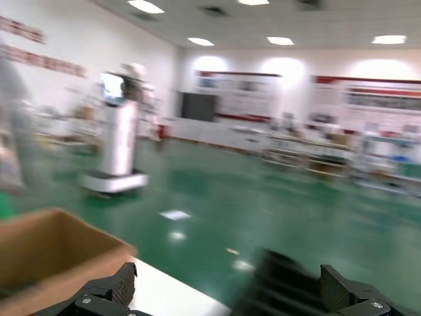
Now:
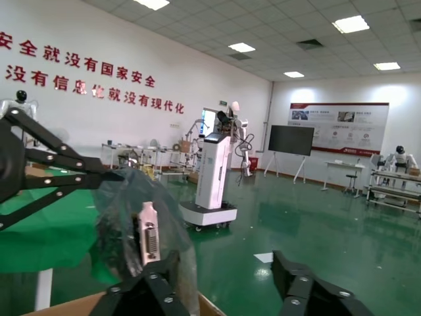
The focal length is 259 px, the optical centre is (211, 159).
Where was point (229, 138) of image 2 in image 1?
[133, 103]
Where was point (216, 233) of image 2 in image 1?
[126, 199]
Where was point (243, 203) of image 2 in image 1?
[153, 169]
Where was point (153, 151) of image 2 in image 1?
[50, 119]
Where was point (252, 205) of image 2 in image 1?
[162, 171]
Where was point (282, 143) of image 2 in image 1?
[191, 111]
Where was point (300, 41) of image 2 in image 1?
[205, 8]
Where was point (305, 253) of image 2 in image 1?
[210, 208]
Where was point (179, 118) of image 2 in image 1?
[80, 82]
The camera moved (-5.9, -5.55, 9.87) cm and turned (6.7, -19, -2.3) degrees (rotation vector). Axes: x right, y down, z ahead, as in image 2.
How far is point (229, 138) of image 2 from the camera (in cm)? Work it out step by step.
Same point in image 1: (133, 103)
Lens distortion: small
With the camera's turn undone = (133, 103) rotated by (-6.7, 19, 2.3) degrees = (223, 135)
Disparity in x = 223 − 229 = -6 px, too small to triangulate
Estimated depth ≈ 311.5 cm
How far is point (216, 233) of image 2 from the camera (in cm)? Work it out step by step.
Same point in image 1: (126, 199)
Lens distortion: small
With the camera's turn undone = (126, 199) rotated by (-6.7, 19, 2.3) degrees = (212, 226)
Disparity in y = 226 − 233 = -7 px, too small to triangulate
Estimated depth ≈ 303.2 cm
